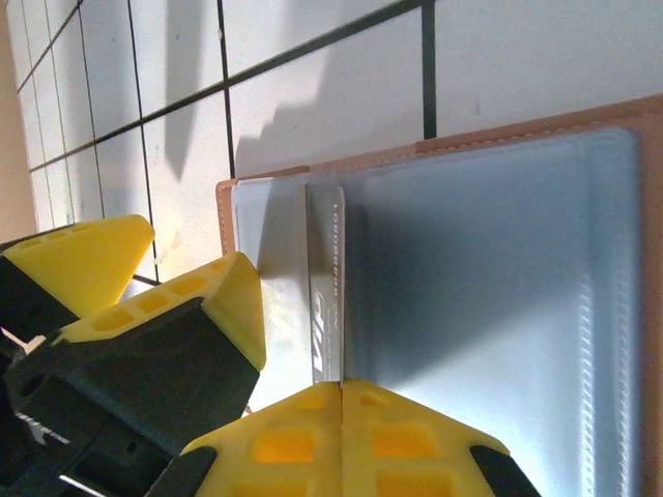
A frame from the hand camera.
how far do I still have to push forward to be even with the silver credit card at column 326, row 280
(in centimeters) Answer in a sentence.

Only counting the approach direction, the silver credit card at column 326, row 280 is forward of the fingertip plane by 3.9 centimeters.

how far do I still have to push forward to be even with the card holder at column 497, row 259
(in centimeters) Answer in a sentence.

Only counting the approach direction, the card holder at column 497, row 259 is forward of the fingertip plane by 1.4 centimeters.

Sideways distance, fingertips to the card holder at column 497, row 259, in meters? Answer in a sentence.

The off-center distance of the card holder at column 497, row 259 from the gripper centerline is 0.035 meters right.

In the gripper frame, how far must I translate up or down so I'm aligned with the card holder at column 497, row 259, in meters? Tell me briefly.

You'd move 0.030 meters up.

